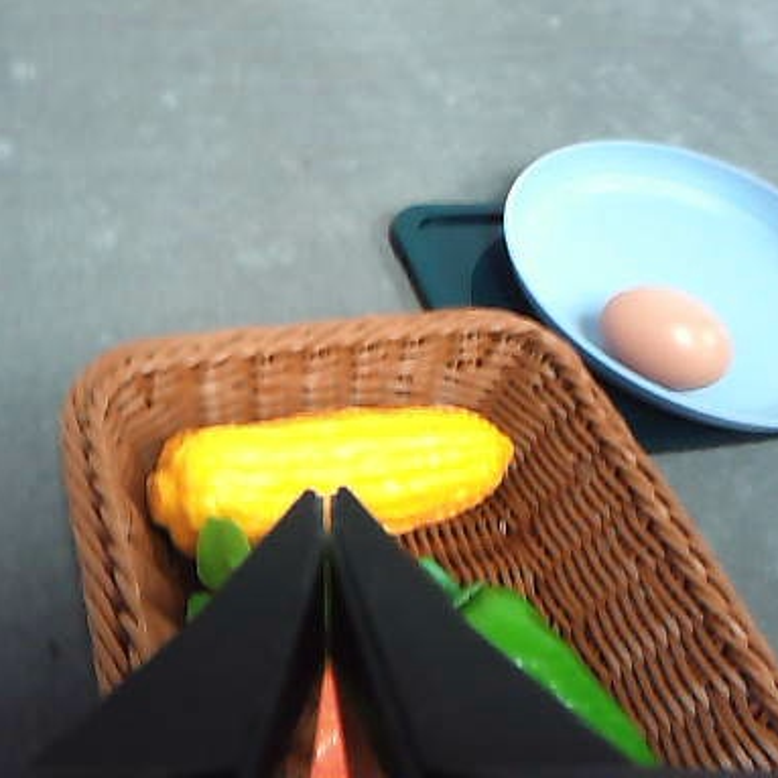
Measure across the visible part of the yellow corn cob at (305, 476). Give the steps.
True size ≈ 13.7 cm
Edge pixels: (149, 491), (511, 458)
Apparent size = sqrt((511 - 149)^2 + (491 - 458)^2) = 364 px
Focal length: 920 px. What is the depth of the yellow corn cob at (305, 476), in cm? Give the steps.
Depth = focal length * true size / apparent size = 920 * 13.7 / 364 = 34.6 cm
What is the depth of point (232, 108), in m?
0.555
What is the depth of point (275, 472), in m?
0.303
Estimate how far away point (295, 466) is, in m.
0.306
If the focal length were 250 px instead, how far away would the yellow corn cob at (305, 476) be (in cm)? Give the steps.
Depth = focal length * true size / apparent size = 250 * 13.7 / 364 = 9.4 cm
